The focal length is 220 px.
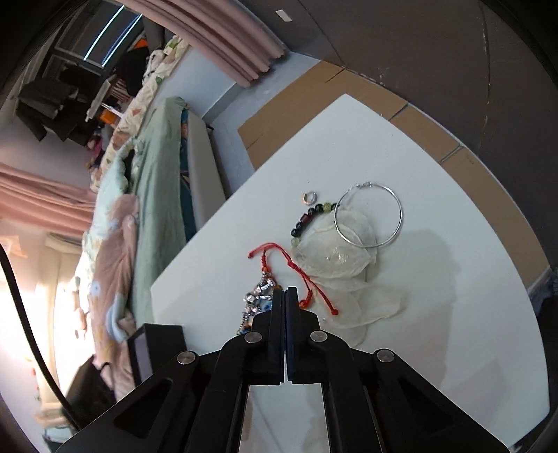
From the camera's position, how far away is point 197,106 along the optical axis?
1266mm

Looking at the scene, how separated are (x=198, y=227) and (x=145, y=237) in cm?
17.9

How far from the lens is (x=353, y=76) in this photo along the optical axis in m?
0.727

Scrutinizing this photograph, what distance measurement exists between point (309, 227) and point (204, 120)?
1616 millimetres

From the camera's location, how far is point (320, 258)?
0.159 m

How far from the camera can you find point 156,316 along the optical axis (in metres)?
0.311

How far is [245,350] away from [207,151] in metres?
1.122

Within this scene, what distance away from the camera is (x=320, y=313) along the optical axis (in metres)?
0.152

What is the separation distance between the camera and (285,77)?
1033mm

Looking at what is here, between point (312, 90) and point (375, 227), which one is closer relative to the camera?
point (375, 227)

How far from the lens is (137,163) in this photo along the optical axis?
2.311 feet

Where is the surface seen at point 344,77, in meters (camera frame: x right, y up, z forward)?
(0.286, 0.759, 0.759)

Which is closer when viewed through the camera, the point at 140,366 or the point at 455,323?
the point at 455,323

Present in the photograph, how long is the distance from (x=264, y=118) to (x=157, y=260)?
0.940 meters

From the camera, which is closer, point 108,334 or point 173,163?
point 108,334

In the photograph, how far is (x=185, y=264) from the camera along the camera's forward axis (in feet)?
0.929

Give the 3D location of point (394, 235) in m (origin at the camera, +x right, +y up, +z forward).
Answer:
(0.075, 0.003, 0.131)

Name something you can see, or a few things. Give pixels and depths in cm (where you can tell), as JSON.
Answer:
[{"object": "red cord", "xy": [292, 263]}, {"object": "dark bead string", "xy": [310, 216]}, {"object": "sheer pouches", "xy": [335, 258], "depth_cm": 15.1}, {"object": "silver bangle", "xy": [398, 223]}, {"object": "small ring", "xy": [309, 197]}]
